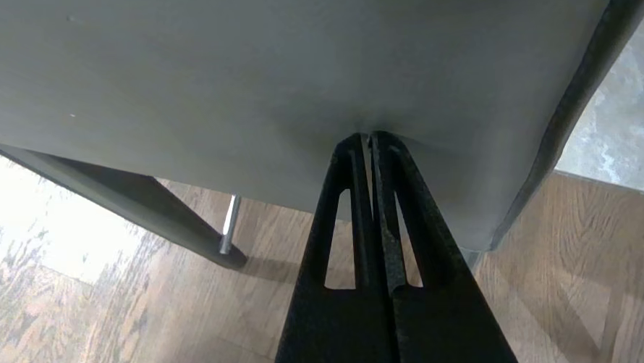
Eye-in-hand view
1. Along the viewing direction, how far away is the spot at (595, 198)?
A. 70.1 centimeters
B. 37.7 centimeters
A. 70.1 centimeters
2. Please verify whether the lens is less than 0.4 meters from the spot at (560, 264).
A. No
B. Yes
A. No
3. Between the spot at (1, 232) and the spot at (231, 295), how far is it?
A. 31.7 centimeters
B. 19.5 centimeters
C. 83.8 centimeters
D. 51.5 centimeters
D. 51.5 centimeters
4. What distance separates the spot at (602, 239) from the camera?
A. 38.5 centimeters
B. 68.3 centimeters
B. 68.3 centimeters
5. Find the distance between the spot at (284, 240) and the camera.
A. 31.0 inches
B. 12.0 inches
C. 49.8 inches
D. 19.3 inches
A. 31.0 inches
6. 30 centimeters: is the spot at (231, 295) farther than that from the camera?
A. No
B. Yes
B. Yes
